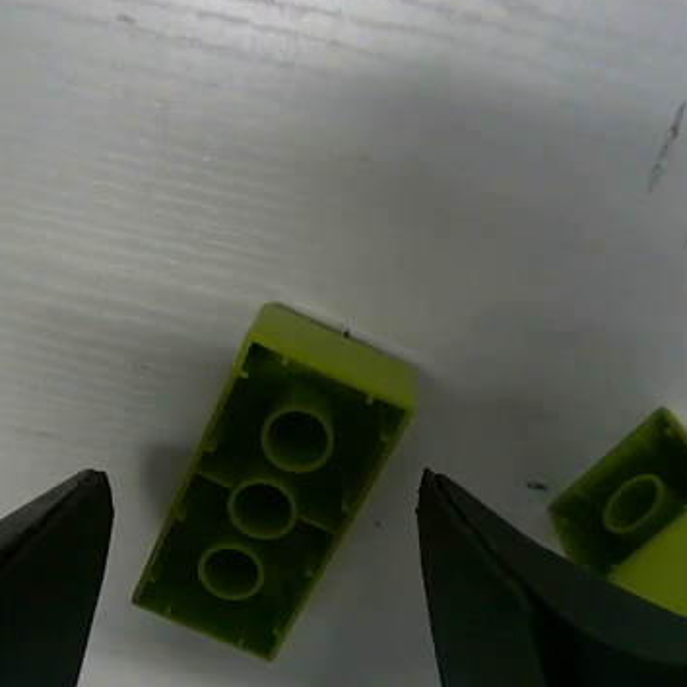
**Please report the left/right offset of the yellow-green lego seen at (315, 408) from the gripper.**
right: 1 cm

